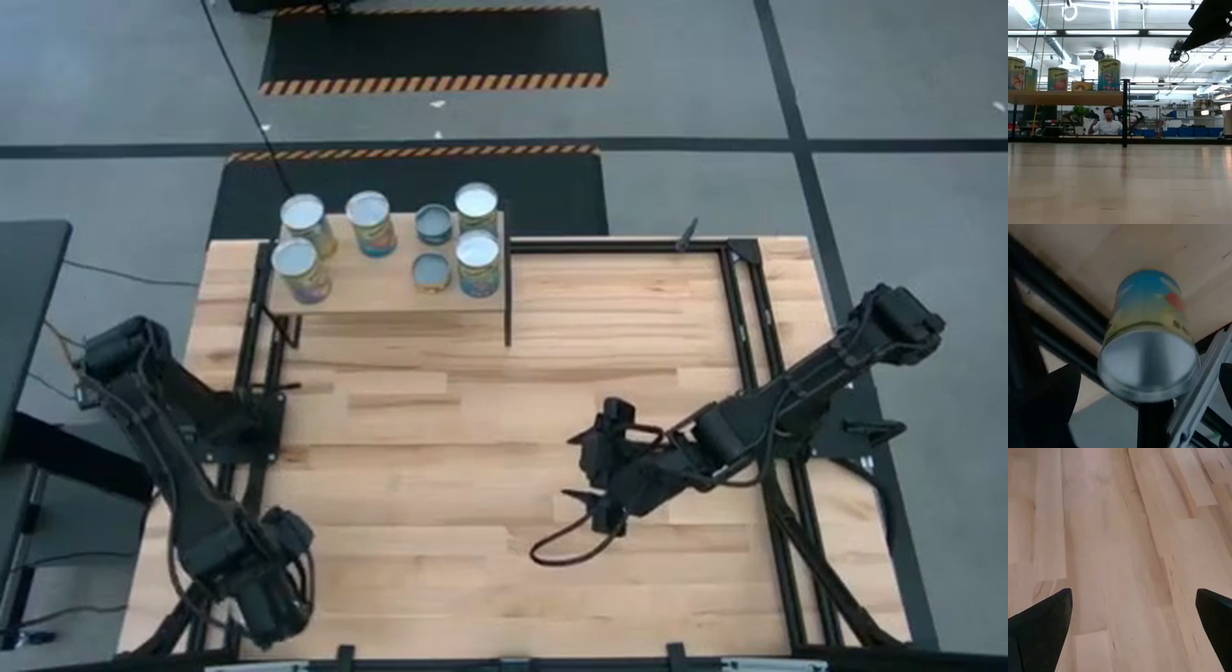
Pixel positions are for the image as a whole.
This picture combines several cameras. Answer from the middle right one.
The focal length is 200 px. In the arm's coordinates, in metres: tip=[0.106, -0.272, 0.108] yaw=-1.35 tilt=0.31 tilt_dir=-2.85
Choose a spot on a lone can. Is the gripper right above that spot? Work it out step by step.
Lone can: at (1148, 353)
Spot straight below the gripper: (1148, 331)
Error right in the picture ≈ 0.001 m
Error up in the picture ≈ -0.020 m
Picture right, in the arm's axes = (cos(yaw), sin(yaw)) = (cos(-1.35), sin(-1.35)) = (0.219, -0.976)
Picture up, in the arm's axes = (-sin(yaw), cos(yaw)) = (0.976, 0.219)
Move = error right × picture right + error up × picture up = 0.001 × (0.219, -0.976) + (-0.020) × (0.976, 0.219) = (-0.019, -0.005) m
New position = tip + move = (0.106, -0.272) + (-0.019, -0.005) = (0.087, -0.277) m
Distance to move = √((-0.019)² + (-0.005)²) = 0.01965 m
Lined up (within 0.02 m)? 0.01965 < 0.02, so yes
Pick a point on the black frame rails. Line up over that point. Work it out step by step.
Black frame rails: at (1061, 297)
Spot straight below the gripper: (1148, 331)
Error right in the picture ≈ -0.085 m
Error up in the picture ≈ -0.015 m, ignoring height (the point only appears above the landing spot because of the viewpoint)
Picture right, in the arm's axes = (cos(yaw), sin(yaw)) = (cos(-1.35), sin(-1.35)) = (0.219, -0.976)
Picture up, in the arm's axes = (-sin(yaw), cos(yaw)) = (0.976, 0.219)
Move = error right × picture right + error up × picture up = -0.085 × (0.219, -0.976) + (-0.015) × (0.976, 0.219) = (-0.033, 0.080) m
New position = tip + move = (0.106, -0.272) + (-0.033, 0.080) = (0.073, -0.192) m
Distance to move = √((-0.033)² + 0.080²) = 0.087 m
Lined up already (within 0.02 m)? 0.087 ≥ 0.02, so no
